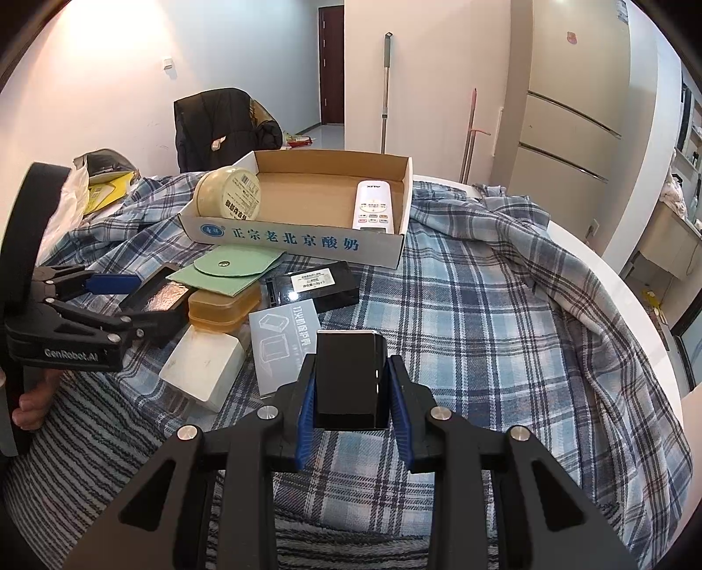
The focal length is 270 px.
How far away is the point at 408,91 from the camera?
1.200 m

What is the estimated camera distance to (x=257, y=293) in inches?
7.68

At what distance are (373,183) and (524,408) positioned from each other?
29.4 centimetres

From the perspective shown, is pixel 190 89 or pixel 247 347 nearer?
pixel 247 347

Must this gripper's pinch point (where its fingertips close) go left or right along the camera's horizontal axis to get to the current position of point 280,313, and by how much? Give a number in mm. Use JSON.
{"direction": "left", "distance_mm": 48}

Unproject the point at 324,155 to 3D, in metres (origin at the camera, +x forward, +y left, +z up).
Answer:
(0.348, 0.037, 0.195)

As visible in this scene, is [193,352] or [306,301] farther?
[306,301]

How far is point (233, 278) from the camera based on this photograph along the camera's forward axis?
19.0 cm

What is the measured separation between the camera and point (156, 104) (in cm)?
115.8

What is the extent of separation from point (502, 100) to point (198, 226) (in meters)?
1.632

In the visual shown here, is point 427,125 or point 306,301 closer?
point 306,301

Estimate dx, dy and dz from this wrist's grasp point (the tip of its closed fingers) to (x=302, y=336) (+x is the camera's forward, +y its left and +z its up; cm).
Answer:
(3.7, 3.1, 0.9)

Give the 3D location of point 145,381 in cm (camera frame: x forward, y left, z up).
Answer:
(15.3, 15.6, -6.7)

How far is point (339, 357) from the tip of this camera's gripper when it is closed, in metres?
0.027

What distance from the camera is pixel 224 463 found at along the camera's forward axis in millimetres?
60

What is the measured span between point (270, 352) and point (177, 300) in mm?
94

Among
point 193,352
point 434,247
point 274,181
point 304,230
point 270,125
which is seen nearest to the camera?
point 193,352

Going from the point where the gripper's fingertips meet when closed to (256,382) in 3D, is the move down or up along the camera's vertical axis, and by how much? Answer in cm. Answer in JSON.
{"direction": "down", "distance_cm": 2.3}

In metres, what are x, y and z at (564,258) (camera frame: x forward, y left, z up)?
(0.184, -0.191, 0.031)

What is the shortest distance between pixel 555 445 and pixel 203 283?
27.7 cm

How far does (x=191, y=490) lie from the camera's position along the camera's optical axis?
0.044m

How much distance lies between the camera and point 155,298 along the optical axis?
184mm

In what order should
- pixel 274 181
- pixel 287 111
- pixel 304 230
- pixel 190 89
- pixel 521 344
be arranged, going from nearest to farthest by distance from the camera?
pixel 521 344, pixel 304 230, pixel 274 181, pixel 190 89, pixel 287 111

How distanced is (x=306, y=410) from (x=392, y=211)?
25.9 cm

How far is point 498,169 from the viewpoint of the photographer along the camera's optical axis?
1199 millimetres

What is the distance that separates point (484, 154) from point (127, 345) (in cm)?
174.6

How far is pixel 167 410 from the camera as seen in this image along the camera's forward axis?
138mm
